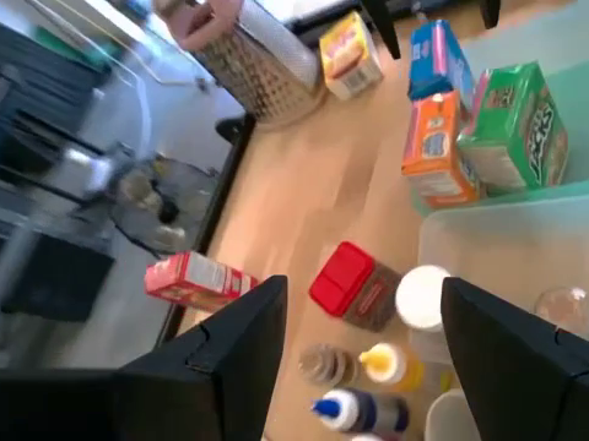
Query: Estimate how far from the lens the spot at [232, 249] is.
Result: 62.4 centimeters
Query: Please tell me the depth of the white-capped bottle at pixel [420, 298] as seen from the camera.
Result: 27.2 centimeters
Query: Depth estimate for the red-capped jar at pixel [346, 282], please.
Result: 35.4 centimeters
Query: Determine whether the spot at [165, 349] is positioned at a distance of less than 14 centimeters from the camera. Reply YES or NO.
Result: YES
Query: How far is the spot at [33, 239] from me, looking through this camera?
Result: 265.3 centimeters
